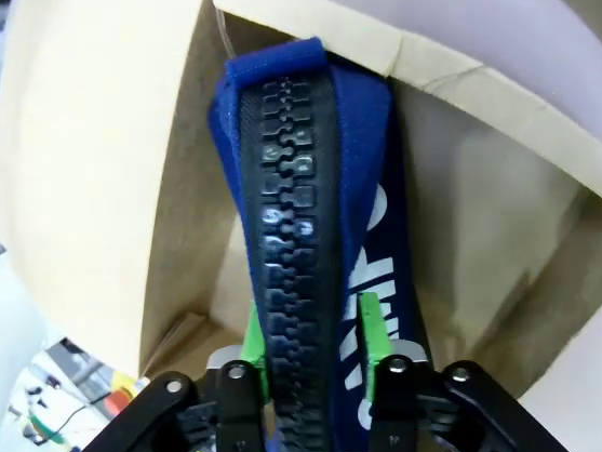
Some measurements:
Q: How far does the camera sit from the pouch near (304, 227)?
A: Its depth is about 0.099 m.
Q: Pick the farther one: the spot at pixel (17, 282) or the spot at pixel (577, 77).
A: The spot at pixel (17, 282) is more distant.
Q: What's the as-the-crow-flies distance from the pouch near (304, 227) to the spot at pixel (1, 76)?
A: I'd say 0.251 m.
